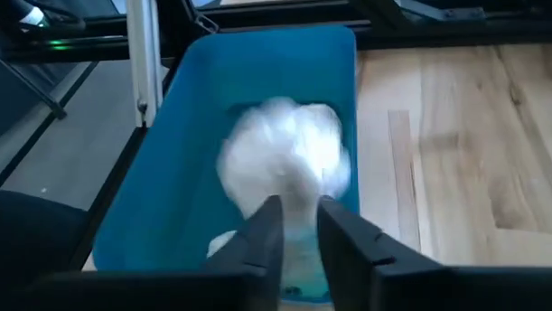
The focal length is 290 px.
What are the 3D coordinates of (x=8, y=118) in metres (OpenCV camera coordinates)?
(-1.345, -0.184, 1.468)

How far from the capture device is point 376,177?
210 millimetres

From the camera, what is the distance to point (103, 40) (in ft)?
1.179

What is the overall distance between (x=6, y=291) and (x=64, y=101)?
1719mm

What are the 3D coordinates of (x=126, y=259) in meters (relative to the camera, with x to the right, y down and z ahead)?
(-0.082, 0.057, 0.159)

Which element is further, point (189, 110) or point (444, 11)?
point (444, 11)

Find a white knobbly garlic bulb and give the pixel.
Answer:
[287, 157]

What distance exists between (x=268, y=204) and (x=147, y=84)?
23.6 cm

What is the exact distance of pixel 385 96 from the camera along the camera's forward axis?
253mm

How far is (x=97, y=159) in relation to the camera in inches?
50.80

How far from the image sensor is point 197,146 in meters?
0.234

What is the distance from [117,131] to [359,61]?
1368 millimetres

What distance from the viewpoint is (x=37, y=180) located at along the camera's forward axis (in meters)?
1.279

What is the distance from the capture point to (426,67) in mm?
264

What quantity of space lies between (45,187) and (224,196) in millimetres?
1399

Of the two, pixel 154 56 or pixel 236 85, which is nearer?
pixel 236 85

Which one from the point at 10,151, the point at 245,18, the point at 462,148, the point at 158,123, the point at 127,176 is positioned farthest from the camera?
the point at 10,151

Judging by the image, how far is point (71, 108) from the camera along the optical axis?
1547 mm
